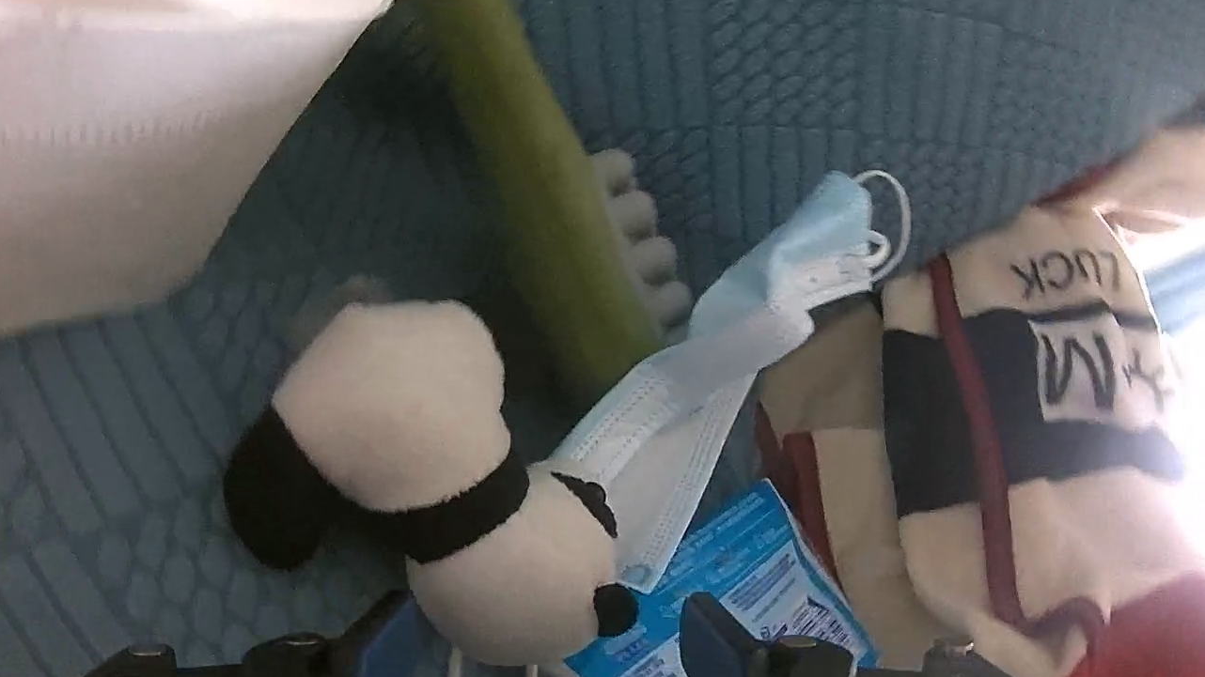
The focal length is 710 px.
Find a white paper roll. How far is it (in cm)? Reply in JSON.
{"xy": [46, 70], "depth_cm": 7.4}
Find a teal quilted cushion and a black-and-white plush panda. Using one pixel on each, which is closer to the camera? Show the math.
Teal quilted cushion: pixel (37, 530), depth: about 13.4 cm
Black-and-white plush panda: pixel (413, 455), depth: about 16.3 cm
Compare the depths: 13.4 < 16.3
Closer: teal quilted cushion
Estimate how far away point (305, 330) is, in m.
0.201
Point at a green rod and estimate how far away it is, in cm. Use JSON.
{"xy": [525, 127], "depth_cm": 18.4}
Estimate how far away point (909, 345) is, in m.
0.305
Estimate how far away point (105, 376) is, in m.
0.158
